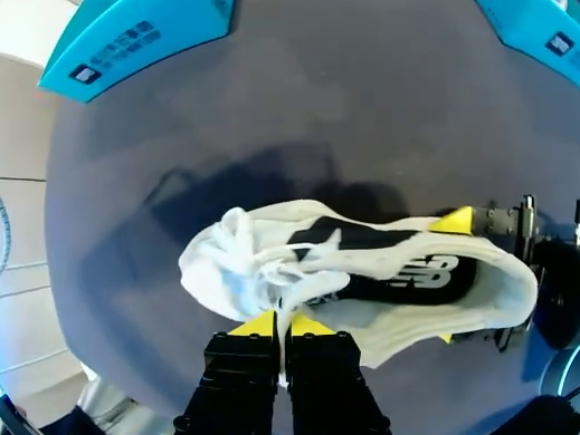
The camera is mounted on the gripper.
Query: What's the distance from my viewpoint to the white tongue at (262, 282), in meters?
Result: 0.16 m.
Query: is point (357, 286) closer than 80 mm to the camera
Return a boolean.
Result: False
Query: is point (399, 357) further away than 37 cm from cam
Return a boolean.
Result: False
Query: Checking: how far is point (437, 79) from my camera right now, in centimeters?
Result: 19 cm.
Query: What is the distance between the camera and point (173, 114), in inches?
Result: 10 in.
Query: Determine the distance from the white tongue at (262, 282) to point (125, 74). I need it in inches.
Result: 16 in.
